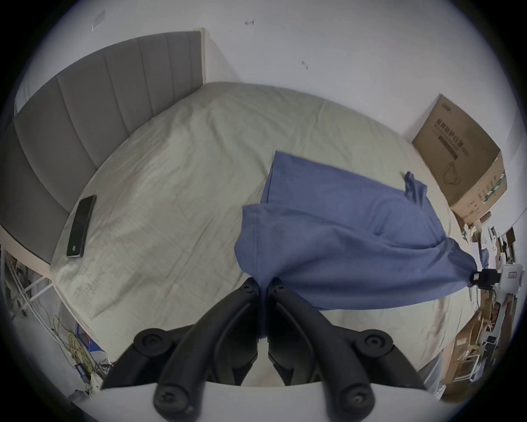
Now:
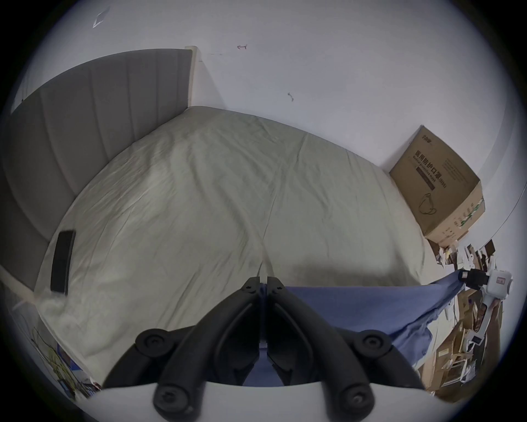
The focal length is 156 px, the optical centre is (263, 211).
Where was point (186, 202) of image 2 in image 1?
[207, 154]
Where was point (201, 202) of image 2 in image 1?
[222, 153]
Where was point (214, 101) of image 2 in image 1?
[228, 75]
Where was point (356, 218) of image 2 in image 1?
[380, 174]
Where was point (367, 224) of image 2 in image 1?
[392, 182]
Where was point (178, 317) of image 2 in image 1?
[194, 260]
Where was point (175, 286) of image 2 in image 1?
[193, 227]
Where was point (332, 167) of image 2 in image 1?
[353, 128]
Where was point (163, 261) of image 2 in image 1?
[182, 206]
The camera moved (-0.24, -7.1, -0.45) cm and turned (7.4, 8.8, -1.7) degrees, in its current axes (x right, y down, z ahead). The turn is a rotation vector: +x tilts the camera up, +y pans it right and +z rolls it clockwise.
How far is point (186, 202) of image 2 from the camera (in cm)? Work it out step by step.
Match in image 1: (207, 154)
Lens distortion: too large to triangulate
Depth ≈ 31.3 cm
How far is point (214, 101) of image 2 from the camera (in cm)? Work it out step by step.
Match in image 1: (228, 75)
Lens distortion: too large to triangulate
Depth ≈ 75.4 cm
